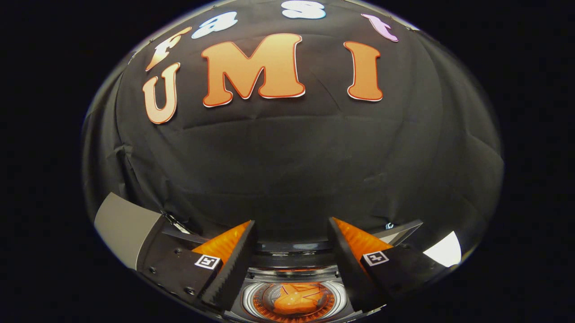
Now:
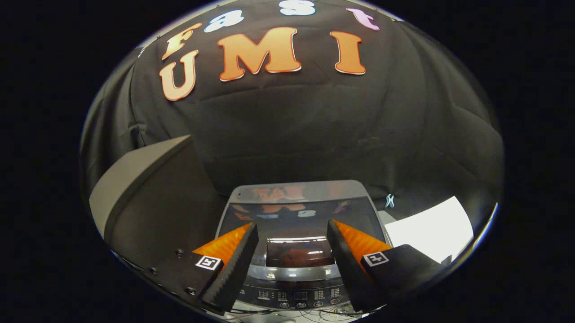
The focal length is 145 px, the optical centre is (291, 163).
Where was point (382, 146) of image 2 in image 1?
[388, 183]
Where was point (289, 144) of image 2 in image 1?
[287, 185]
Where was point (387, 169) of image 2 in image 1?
[391, 203]
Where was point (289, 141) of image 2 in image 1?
[286, 182]
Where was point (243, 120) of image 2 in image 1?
[233, 157]
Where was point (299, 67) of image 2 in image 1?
[302, 92]
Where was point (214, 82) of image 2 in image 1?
[198, 107]
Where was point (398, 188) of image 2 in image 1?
[398, 218]
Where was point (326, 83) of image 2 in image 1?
[335, 113]
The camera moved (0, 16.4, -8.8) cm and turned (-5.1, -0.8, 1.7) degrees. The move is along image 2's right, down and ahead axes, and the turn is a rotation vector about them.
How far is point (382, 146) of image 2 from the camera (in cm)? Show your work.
Same point in image 1: (388, 183)
Lens distortion: too large to triangulate
Depth ≈ 74.3 cm
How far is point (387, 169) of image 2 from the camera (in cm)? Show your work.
Same point in image 1: (391, 203)
Lens distortion: too large to triangulate
Depth ≈ 84.4 cm
